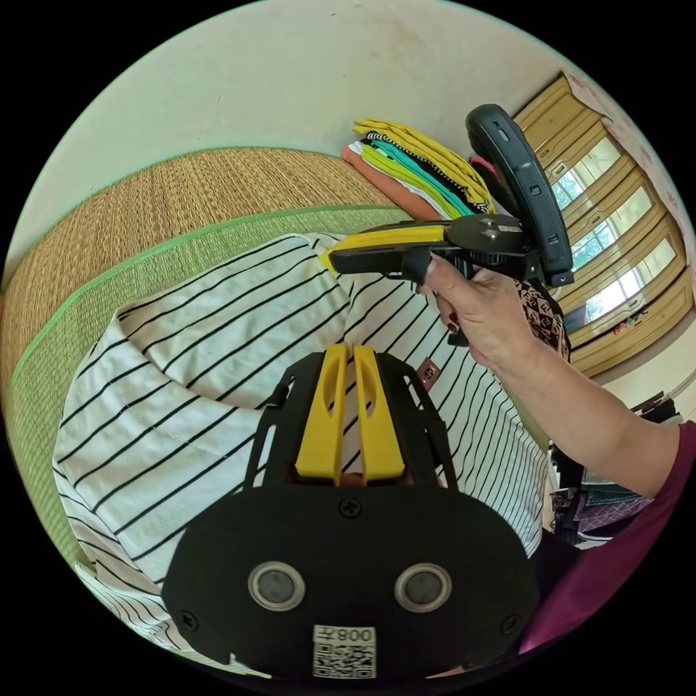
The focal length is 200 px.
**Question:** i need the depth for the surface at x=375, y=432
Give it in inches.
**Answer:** Approx. 2.9 in.

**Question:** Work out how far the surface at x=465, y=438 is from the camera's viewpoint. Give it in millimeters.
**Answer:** Approx. 209 mm.

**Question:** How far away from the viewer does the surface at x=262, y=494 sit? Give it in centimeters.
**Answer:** Approx. 4.8 cm.

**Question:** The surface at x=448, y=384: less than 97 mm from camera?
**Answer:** No.

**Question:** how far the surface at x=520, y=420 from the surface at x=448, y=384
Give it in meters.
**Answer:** Approx. 0.224 m.

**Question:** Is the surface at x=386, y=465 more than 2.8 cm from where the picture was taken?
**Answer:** Yes.

